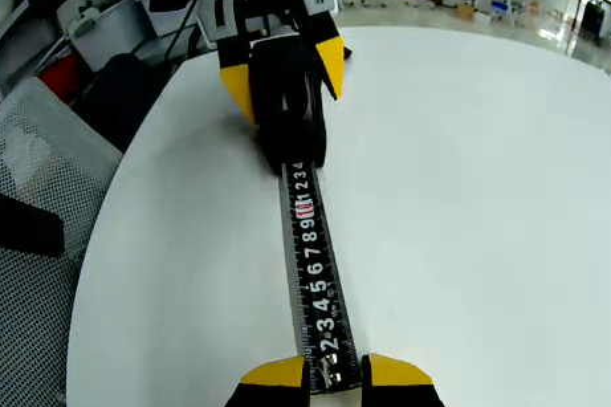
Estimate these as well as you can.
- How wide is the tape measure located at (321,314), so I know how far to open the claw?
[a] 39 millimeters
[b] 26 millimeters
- [b] 26 millimeters
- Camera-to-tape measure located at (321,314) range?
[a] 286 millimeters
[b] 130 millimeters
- [b] 130 millimeters
